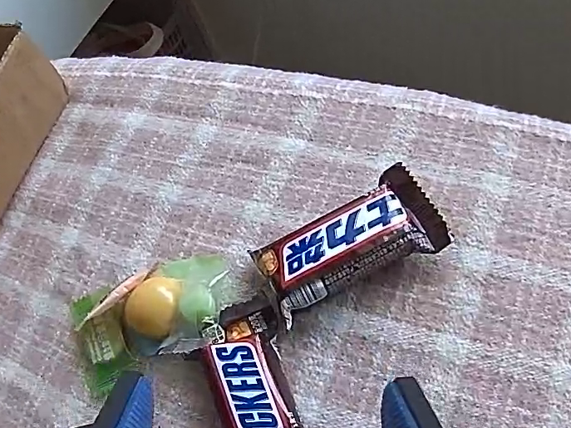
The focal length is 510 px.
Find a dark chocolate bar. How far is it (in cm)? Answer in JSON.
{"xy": [394, 220], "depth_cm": 19.1}
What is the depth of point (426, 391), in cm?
18.0
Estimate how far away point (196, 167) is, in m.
0.255
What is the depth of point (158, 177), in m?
0.259
